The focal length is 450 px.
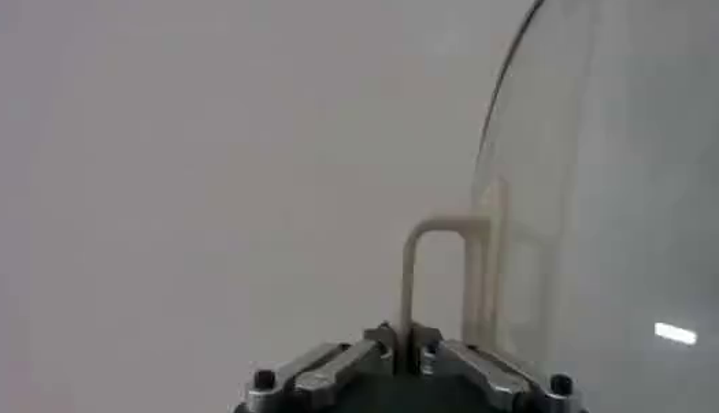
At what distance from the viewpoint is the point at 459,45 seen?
0.488 metres

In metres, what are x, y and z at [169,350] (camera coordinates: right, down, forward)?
(-0.224, 0.170, 0.534)

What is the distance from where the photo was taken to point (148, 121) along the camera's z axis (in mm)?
540

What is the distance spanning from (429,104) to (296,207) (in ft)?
0.611

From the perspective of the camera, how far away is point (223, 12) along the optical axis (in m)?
0.525

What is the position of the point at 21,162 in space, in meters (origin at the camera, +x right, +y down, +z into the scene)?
(-0.401, -0.052, 0.551)

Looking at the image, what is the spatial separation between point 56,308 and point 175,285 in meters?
0.157

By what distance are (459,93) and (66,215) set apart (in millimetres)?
481

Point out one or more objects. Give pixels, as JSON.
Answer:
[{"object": "cover", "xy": [656, 212]}]

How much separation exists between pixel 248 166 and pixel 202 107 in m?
0.088

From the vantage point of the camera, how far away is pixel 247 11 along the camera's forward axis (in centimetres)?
52.0

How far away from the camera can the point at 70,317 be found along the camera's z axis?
55.5 centimetres

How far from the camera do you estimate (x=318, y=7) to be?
1.658 feet

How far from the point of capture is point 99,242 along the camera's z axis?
0.549m

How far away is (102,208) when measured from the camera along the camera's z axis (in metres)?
0.547
